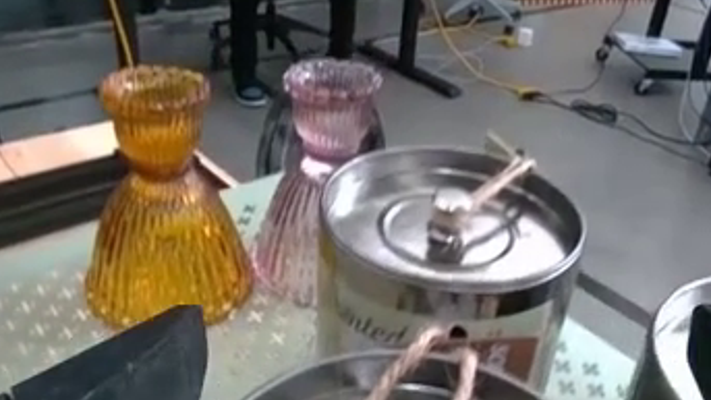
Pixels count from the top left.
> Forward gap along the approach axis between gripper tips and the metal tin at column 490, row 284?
Approx. 5.1 centimetres
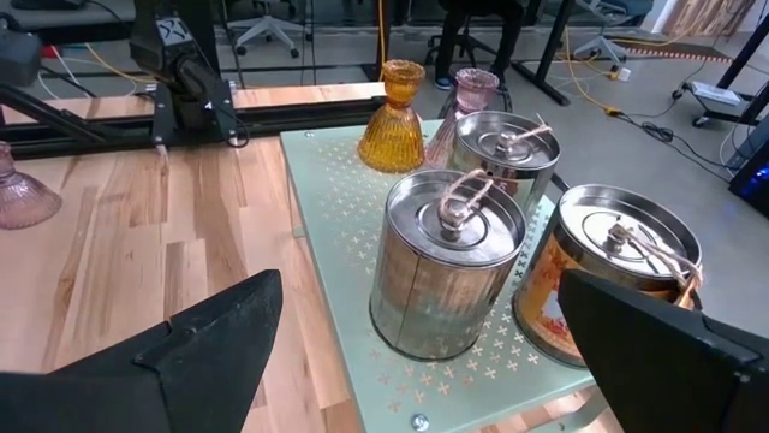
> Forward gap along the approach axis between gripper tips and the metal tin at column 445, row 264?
Approx. 7.0 centimetres
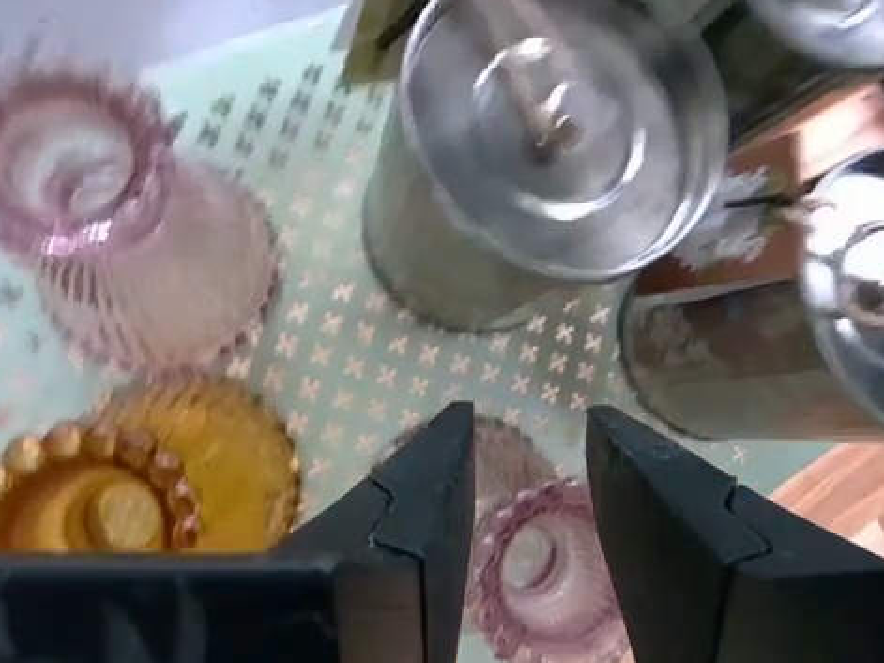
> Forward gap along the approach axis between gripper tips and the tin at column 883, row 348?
Approx. 4.3 centimetres
